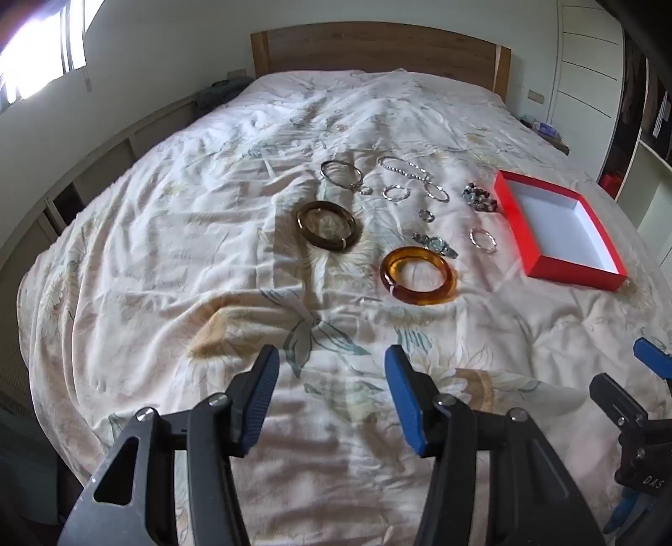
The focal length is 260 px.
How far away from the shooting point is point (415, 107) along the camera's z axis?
0.722m

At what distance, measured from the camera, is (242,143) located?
523mm

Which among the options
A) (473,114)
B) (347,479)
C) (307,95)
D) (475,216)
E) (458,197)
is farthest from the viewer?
(307,95)

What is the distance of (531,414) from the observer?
0.139 metres

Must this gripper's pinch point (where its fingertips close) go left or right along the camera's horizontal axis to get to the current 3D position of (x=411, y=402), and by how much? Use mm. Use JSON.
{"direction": "right", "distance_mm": 26}

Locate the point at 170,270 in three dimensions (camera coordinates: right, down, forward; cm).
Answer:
(-19.1, -1.5, 26.1)

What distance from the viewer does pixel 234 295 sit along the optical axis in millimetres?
209

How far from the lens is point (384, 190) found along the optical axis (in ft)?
1.173

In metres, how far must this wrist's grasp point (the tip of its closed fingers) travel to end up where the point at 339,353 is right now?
0.073

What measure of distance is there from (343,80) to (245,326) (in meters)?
1.420

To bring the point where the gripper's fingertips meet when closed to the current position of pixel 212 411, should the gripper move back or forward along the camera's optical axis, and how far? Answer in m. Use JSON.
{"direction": "back", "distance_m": 0.064}

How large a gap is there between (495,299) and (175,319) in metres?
0.318

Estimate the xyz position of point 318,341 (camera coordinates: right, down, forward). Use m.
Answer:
(-0.011, 0.048, 0.210)

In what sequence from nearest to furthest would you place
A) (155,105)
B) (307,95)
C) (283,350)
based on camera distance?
(283,350) → (307,95) → (155,105)

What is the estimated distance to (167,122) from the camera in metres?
1.198

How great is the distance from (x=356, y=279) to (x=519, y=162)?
21.41 inches

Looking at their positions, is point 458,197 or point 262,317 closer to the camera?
point 262,317

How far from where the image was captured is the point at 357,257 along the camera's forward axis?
0.905ft

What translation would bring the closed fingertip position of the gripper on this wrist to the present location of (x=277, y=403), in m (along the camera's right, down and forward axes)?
(-0.033, 0.038, 0.010)

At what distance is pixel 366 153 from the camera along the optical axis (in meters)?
0.415

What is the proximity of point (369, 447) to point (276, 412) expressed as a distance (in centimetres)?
6.0

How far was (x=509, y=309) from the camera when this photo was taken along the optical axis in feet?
0.728

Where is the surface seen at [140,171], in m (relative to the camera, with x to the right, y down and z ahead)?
(-0.539, -0.312, 0.522)

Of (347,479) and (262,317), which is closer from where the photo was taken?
(347,479)

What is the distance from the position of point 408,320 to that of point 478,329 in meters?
0.064

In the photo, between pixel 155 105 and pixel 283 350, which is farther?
pixel 155 105

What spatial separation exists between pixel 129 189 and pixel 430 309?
0.648 metres
